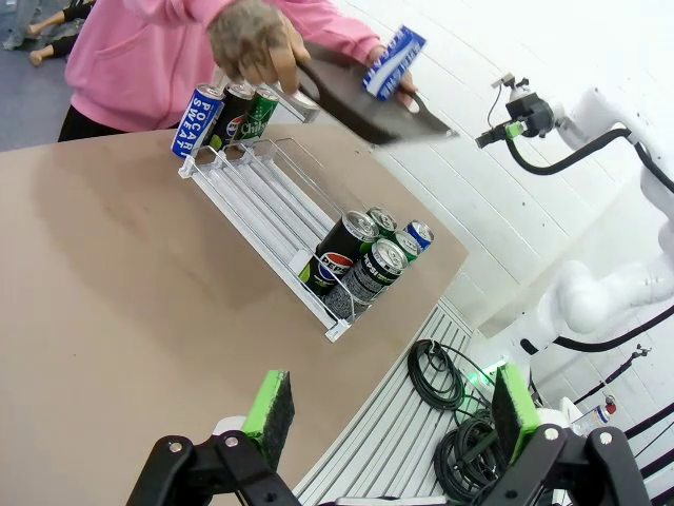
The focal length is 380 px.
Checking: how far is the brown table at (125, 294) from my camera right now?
Approx. 40.0 cm.

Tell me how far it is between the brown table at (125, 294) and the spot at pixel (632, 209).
Approx. 199.1 cm.

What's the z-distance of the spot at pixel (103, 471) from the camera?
Approx. 26.2 cm.

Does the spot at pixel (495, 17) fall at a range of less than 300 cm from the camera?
Yes.

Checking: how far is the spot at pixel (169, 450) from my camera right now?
Approx. 8.9 cm.

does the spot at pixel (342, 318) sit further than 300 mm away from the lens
Yes.

